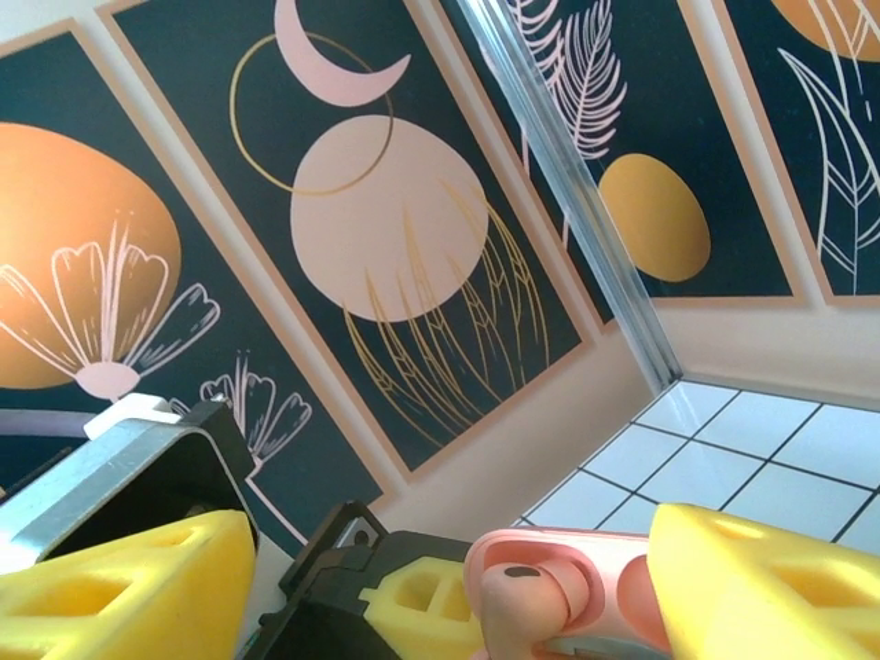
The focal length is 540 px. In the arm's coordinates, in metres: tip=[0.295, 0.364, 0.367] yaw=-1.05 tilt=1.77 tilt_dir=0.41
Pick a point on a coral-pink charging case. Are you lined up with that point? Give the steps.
Coral-pink charging case: pixel (622, 611)
Going straight down, the gripper lands at: (525, 653)
Offset right in the picture ≈ 0.019 m
Offset up in the picture ≈ -0.001 m
Picture right, in the arm's axes = (cos(yaw), sin(yaw)) = (cos(-1.05), sin(-1.05)) = (0.498, -0.867)
Picture up, in the arm's axes = (-sin(yaw), cos(yaw)) = (0.867, 0.498)
Move = offset right × picture right + offset up × picture up = 0.019 × (0.498, -0.867) + (-0.001) × (0.867, 0.498) = (0.009, -0.017) m
Target = tip + move = (0.295, 0.364) + (0.009, -0.017) = (0.304, 0.347) m
Length of the move = √(0.009² + (-0.017)²) = 0.019 m
Lined up (within 0.02 m)? 0.019 < 0.02, so yes
